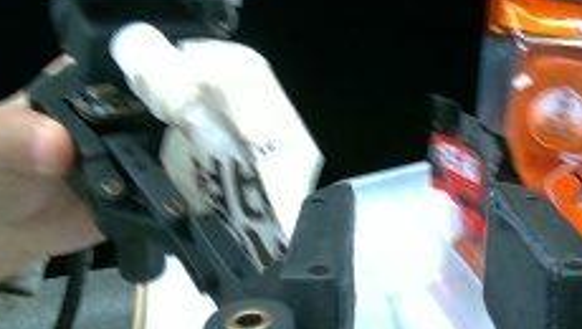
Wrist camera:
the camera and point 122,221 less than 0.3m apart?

yep

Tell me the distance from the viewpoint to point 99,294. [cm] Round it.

Roughly 161cm from the viewpoint.

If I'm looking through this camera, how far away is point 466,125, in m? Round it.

0.28m, roughly.

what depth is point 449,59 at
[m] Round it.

About 0.99m from the camera.

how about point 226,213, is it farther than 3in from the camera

yep

